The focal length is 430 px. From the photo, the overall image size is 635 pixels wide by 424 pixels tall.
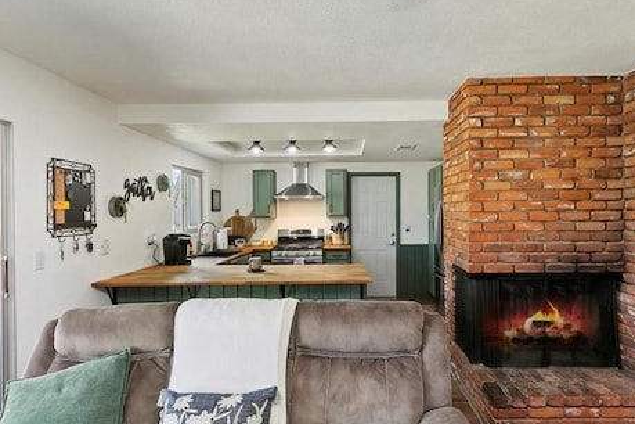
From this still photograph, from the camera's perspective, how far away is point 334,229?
21.3ft

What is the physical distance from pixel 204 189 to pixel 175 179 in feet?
2.44

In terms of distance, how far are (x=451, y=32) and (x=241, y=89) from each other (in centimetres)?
166

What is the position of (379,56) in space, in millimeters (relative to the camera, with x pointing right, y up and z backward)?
(374, 924, -2515)

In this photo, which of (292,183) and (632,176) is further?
(292,183)

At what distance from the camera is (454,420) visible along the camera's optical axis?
1.66 m

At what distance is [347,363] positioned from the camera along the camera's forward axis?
1.87 metres

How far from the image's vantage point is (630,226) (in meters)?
2.78

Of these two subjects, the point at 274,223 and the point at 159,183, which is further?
the point at 274,223

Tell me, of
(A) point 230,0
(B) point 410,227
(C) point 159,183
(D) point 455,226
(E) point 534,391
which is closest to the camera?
(A) point 230,0

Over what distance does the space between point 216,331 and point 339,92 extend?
83.8 inches

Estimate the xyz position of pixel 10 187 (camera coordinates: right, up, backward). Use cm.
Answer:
(-182, 14, -266)

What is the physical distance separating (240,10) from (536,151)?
2.16 meters

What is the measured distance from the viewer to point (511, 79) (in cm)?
290

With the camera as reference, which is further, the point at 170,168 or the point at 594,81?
the point at 170,168

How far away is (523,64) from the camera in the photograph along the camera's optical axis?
265cm

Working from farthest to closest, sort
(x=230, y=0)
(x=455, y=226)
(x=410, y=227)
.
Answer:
(x=410, y=227)
(x=455, y=226)
(x=230, y=0)

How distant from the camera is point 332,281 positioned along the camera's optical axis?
3339 mm

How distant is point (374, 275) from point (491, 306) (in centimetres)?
356

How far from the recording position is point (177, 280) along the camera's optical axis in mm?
3472

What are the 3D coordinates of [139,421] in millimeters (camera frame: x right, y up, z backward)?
(-733, -867, -1818)

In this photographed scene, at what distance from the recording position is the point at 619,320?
9.38 feet

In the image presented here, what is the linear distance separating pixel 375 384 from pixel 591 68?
2471mm
